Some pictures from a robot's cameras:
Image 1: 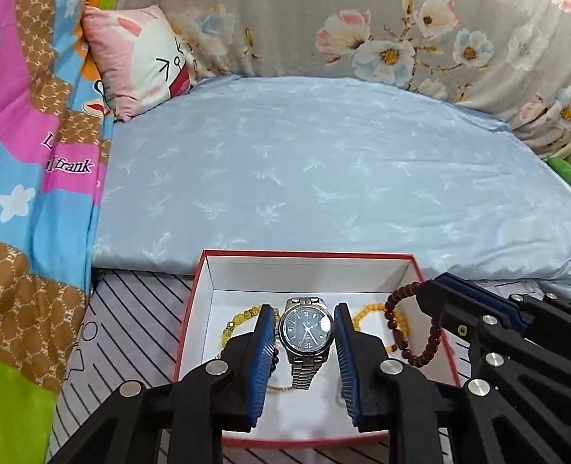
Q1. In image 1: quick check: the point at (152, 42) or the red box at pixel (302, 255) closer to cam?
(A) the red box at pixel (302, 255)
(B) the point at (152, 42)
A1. A

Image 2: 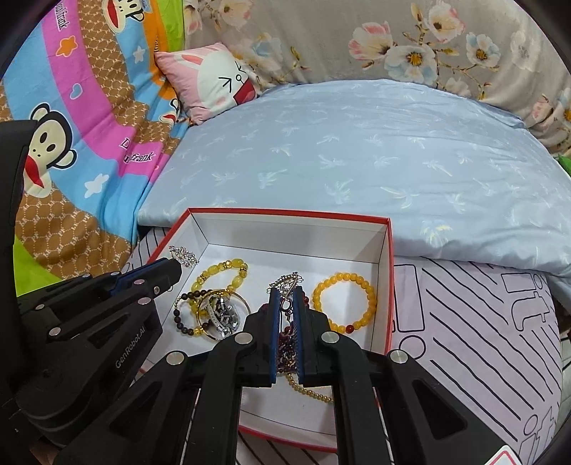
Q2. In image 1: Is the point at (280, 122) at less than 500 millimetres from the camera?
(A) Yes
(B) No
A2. B

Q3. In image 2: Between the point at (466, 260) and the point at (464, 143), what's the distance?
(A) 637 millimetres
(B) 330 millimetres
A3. B

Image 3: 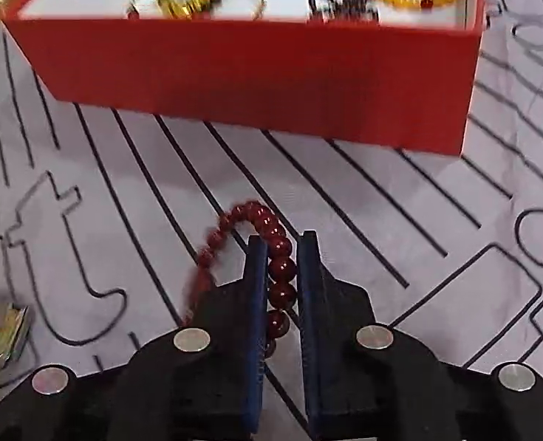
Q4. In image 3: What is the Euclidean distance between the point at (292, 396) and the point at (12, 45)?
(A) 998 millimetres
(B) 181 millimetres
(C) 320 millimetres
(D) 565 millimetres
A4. C

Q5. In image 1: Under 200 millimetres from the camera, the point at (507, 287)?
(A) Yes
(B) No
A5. B

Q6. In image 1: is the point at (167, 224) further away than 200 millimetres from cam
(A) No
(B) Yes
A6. B

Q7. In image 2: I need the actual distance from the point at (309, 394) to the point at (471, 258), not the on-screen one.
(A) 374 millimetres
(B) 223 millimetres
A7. B

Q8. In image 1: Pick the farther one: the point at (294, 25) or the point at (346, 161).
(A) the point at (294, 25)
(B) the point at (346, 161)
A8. A

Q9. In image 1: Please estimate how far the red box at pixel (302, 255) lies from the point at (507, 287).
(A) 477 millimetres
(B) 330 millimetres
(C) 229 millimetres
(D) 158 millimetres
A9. B

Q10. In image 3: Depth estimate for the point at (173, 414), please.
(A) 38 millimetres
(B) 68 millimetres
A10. B

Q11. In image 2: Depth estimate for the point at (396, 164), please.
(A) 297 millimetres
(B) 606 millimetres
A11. A

